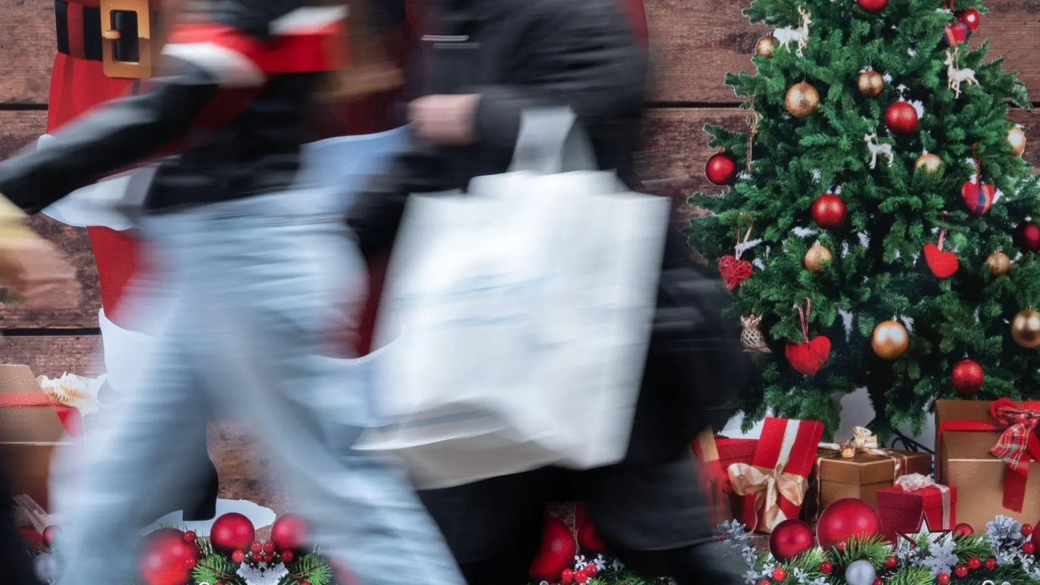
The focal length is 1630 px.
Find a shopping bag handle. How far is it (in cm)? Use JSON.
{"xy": [551, 143], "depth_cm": 268.5}
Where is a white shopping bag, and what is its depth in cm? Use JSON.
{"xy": [518, 316], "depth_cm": 262.2}
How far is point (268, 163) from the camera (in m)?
2.757
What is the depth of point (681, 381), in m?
2.759
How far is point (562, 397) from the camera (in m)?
2.646
